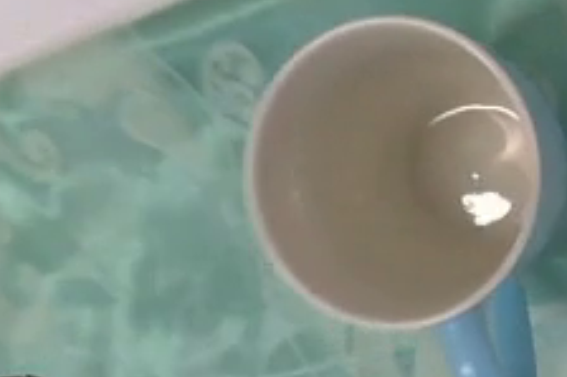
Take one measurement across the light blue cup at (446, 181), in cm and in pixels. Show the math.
True size ≈ 7.8 cm
Edge pixels: (350, 320), (520, 77)
Apparent size = √((520 - 350)² + (320 - 77)²) = 297 px
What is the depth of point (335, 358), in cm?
38.2
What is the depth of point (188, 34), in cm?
38.3
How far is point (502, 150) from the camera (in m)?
0.35
